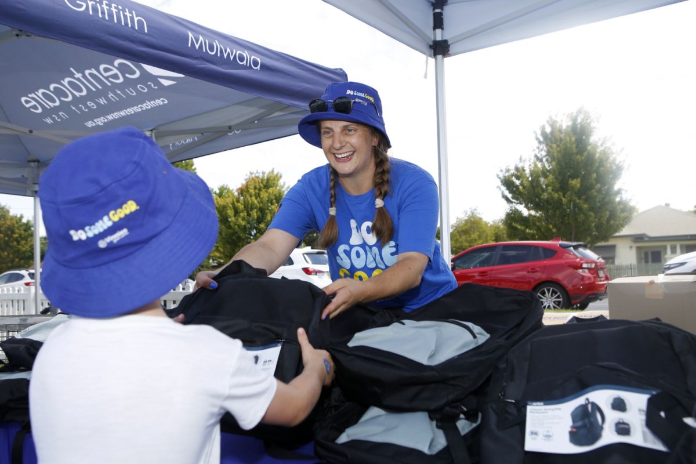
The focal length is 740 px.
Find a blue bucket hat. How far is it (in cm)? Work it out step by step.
Position in the image: (119, 225)
Opposite edges: (84, 316), (152, 141)
Span in the image = √((152 - 84)² + (316 - 141)²) = 188 px
Actual span ≈ 28.8 cm
Depth = focal length × actual span / span in the image = 740 × 28.8 / 188 = 113.4 cm
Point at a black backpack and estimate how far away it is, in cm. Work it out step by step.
Position in the image: (263, 328)
Opposite edges: (235, 261), (309, 439)
Span in the image = √((309 - 235)² + (439 - 261)²) = 193 px
Actual span ≈ 40.1 cm
Depth = focal length × actual span / span in the image = 740 × 40.1 / 193 = 153.8 cm
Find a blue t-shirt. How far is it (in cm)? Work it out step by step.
Position in the image: (359, 223)
Opposite edges: (288, 192), (455, 280)
Span in the image = √((455 - 288)² + (280 - 192)²) = 189 px
Actual span ≈ 47.8 cm
Depth = focal length × actual span / span in the image = 740 × 47.8 / 189 = 187.2 cm
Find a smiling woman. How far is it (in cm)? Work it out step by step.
Position in the image: (359, 211)
Opposite edges: (323, 93), (388, 307)
Span in the image = √((388 - 323)² + (307 - 93)²) = 224 px
Actual span ≈ 57.3 cm
Depth = focal length × actual span / span in the image = 740 × 57.3 / 224 = 189.3 cm
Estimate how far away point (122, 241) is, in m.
1.122
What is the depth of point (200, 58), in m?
2.344
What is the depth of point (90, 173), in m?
1.117
